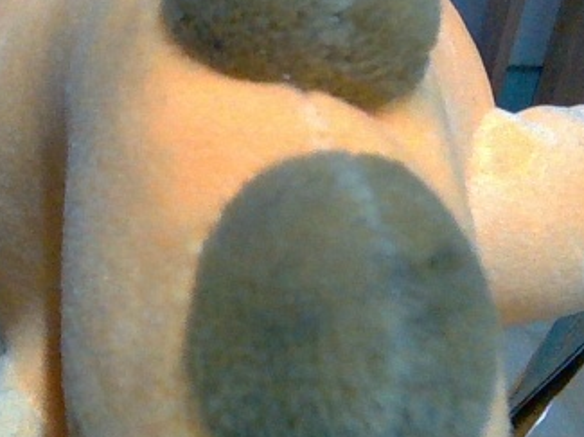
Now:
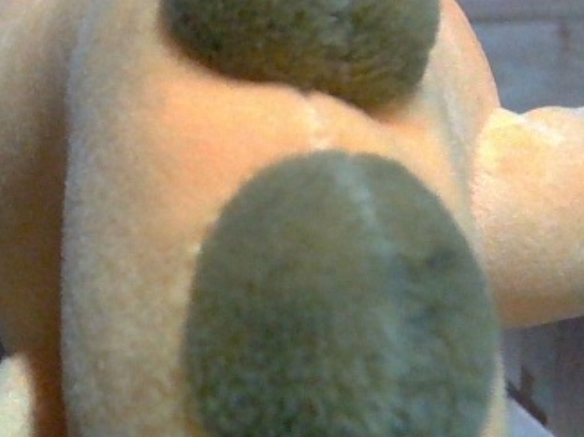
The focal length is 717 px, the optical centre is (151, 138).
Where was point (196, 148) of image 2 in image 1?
moved
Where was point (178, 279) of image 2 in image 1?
moved
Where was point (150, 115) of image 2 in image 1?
moved
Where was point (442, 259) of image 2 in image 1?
on the gripper
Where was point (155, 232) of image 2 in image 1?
moved
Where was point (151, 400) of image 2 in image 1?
moved
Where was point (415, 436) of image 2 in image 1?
on the gripper
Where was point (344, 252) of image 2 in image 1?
on the gripper
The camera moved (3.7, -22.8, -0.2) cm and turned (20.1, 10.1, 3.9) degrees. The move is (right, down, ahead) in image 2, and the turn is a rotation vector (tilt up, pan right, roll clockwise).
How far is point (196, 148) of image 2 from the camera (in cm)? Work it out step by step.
Match in image 1: it moved, so can't triangulate
Depth ≈ 6.0 cm
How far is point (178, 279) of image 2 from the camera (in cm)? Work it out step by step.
Match in image 1: it moved, so can't triangulate
Depth ≈ 5.7 cm
